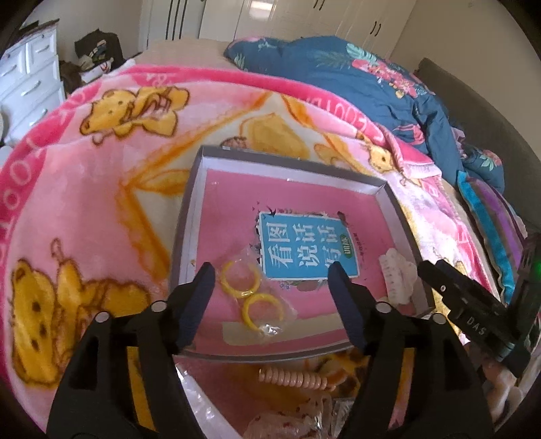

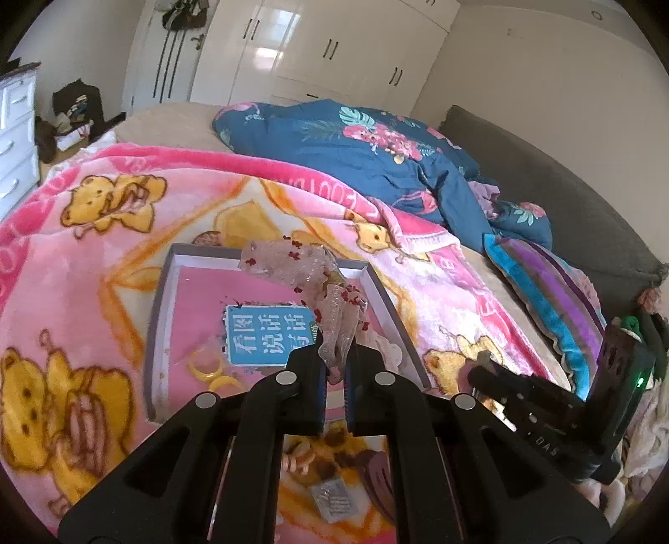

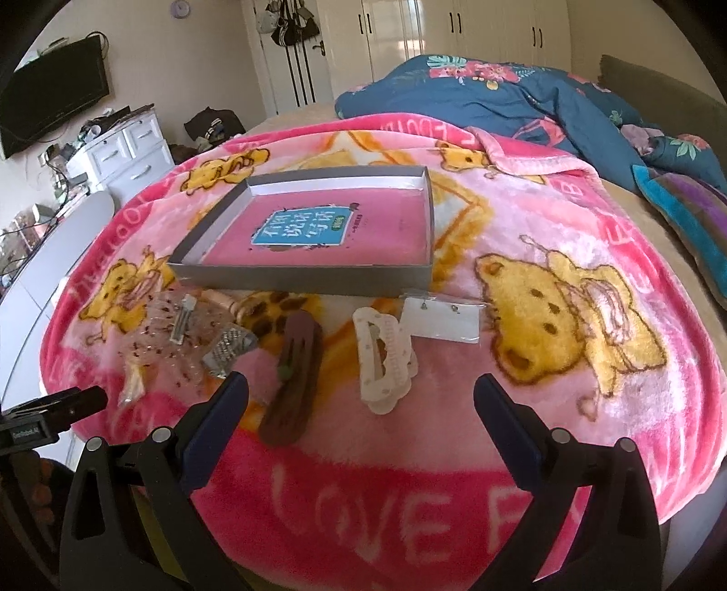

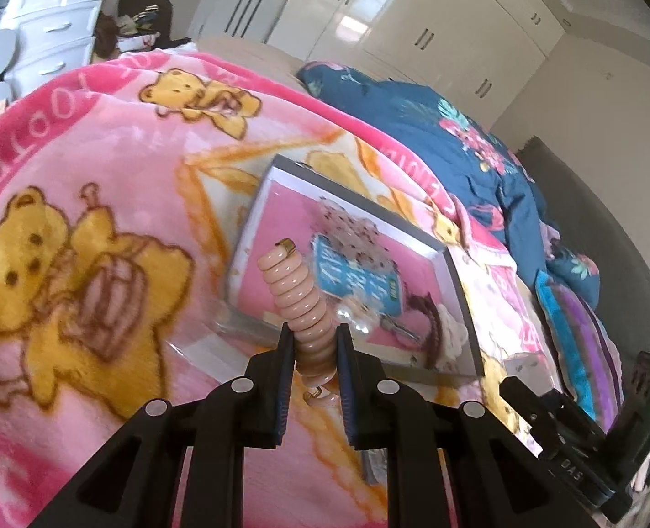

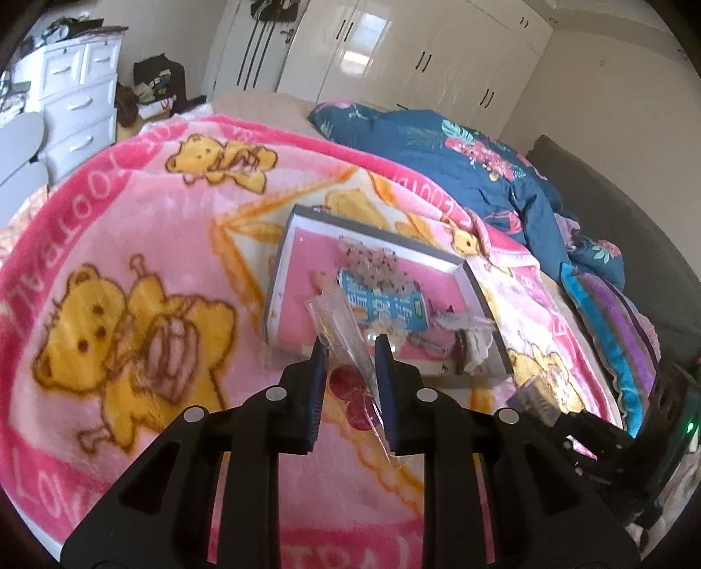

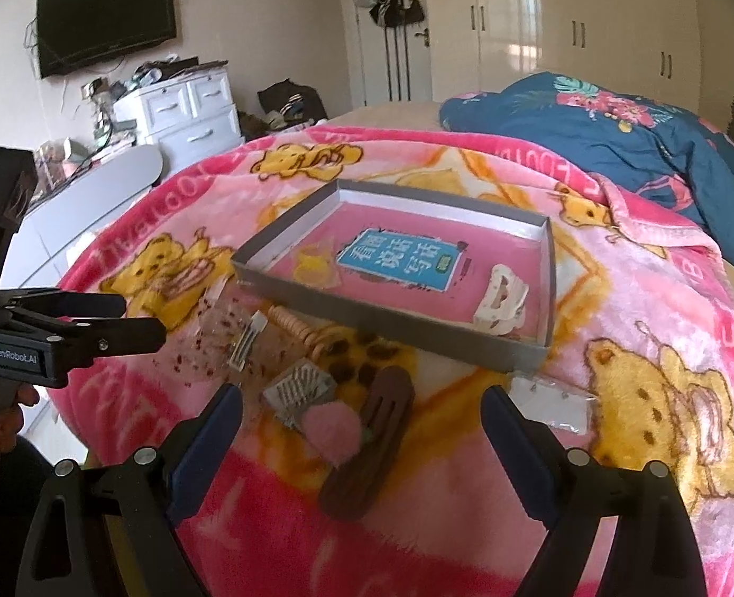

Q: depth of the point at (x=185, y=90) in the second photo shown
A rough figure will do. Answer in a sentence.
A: As far as I can tell, the point at (x=185, y=90) in the second photo shown is 2.02 m from the camera.
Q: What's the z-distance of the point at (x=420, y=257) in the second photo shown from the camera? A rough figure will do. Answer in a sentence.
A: The range from the camera to the point at (x=420, y=257) in the second photo shown is 0.58 m.
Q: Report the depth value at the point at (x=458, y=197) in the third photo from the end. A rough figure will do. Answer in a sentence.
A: From where the picture was taken, the point at (x=458, y=197) in the third photo from the end is about 0.64 m away.
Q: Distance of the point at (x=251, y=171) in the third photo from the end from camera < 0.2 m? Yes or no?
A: no
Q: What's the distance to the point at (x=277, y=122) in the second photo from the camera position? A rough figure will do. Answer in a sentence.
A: The point at (x=277, y=122) in the second photo has a depth from the camera of 0.62 m.
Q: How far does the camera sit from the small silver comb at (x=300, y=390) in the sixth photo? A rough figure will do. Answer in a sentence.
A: From the lens, the small silver comb at (x=300, y=390) in the sixth photo is about 0.21 m away.
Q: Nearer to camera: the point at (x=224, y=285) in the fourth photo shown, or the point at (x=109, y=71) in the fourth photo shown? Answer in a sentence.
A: Looking at the point at (x=224, y=285) in the fourth photo shown and the point at (x=109, y=71) in the fourth photo shown, what sits nearer the lens is the point at (x=224, y=285) in the fourth photo shown.
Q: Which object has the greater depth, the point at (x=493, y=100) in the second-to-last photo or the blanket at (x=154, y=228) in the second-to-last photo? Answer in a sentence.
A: Out of the point at (x=493, y=100) in the second-to-last photo and the blanket at (x=154, y=228) in the second-to-last photo, the one further from the camera is the point at (x=493, y=100) in the second-to-last photo.
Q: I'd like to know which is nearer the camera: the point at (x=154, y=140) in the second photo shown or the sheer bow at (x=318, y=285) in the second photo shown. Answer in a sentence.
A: Comparing the point at (x=154, y=140) in the second photo shown and the sheer bow at (x=318, y=285) in the second photo shown, the smaller distance from the camera belongs to the sheer bow at (x=318, y=285) in the second photo shown.
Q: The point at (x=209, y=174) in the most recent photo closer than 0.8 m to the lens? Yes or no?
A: yes
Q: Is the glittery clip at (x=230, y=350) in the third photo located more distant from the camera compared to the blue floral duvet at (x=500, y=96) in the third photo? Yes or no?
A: no
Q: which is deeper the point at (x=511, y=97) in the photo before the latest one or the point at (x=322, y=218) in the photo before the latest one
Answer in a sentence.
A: Out of the point at (x=511, y=97) in the photo before the latest one and the point at (x=322, y=218) in the photo before the latest one, the one further from the camera is the point at (x=511, y=97) in the photo before the latest one.
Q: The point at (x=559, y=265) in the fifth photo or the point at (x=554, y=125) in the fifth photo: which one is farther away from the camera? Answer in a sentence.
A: Of the point at (x=559, y=265) in the fifth photo and the point at (x=554, y=125) in the fifth photo, the camera is farther from the point at (x=554, y=125) in the fifth photo.
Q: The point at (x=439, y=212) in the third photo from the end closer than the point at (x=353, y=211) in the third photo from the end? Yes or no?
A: no
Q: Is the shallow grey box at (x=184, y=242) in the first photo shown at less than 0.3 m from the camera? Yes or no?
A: yes
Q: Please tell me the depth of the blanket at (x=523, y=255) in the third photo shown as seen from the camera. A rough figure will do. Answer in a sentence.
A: The estimated depth of the blanket at (x=523, y=255) in the third photo shown from the camera is 0.27 m.
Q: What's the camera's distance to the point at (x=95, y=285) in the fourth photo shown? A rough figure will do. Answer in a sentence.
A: The depth at the point at (x=95, y=285) in the fourth photo shown is 0.16 m.
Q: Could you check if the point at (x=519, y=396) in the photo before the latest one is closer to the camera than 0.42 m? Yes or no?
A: yes
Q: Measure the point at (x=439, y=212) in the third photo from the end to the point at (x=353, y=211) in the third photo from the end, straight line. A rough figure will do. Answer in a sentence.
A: Going straight from the point at (x=439, y=212) in the third photo from the end to the point at (x=353, y=211) in the third photo from the end covers 0.31 m.
